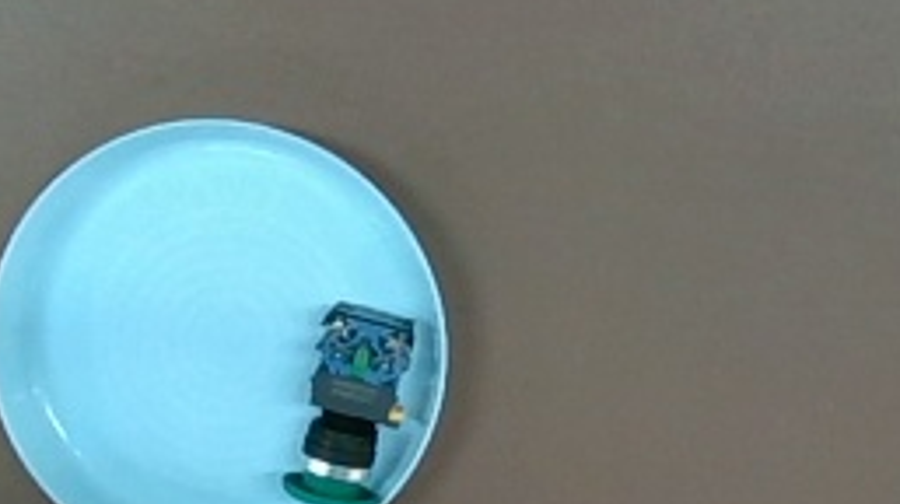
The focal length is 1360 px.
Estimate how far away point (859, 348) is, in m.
0.559
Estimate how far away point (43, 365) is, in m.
0.558
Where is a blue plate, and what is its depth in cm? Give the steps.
Position in the image: (166, 285)
Edges: (59, 503), (374, 189)
Size in the image = sqrt((374 - 59)^2 + (503 - 189)^2) = 445 px
Actual size ≈ 18.4 cm
Depth = focal length * actual size / size in the image = 1360 * 18.4 / 445 = 56.2 cm
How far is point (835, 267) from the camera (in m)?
0.556
